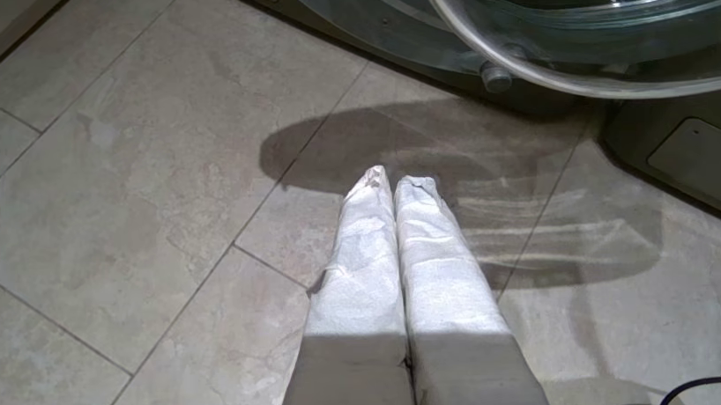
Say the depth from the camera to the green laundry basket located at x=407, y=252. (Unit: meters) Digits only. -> Not in this picture
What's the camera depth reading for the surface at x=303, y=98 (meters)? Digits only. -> 0.878
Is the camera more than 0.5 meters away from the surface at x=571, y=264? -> Yes
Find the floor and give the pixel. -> x=39, y=262
